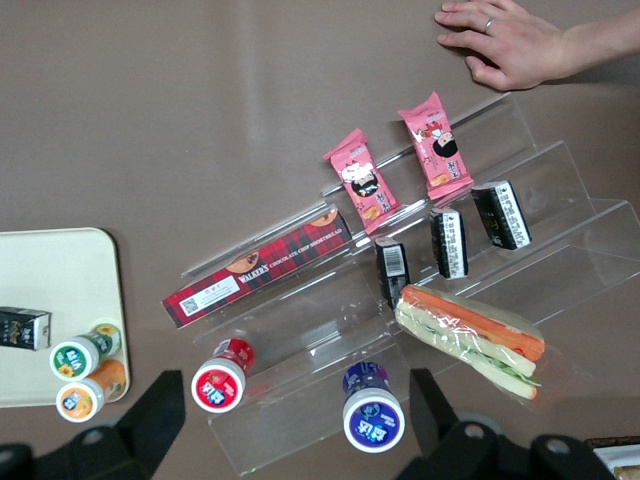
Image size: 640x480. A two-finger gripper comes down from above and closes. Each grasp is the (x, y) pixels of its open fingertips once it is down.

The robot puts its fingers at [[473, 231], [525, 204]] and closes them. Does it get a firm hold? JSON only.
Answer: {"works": true}

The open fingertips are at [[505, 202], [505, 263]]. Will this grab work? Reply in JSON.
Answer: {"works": false, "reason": "finger_hits_object"}

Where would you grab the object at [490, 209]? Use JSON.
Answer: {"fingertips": [[472, 223], [524, 203]]}

